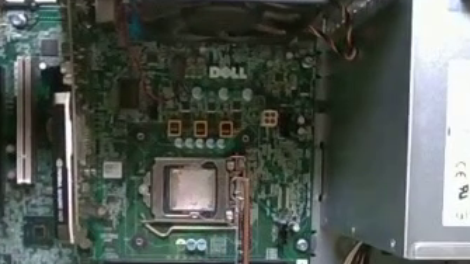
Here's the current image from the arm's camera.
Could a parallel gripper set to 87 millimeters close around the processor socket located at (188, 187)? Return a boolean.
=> true
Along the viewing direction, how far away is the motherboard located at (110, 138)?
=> 395 millimeters
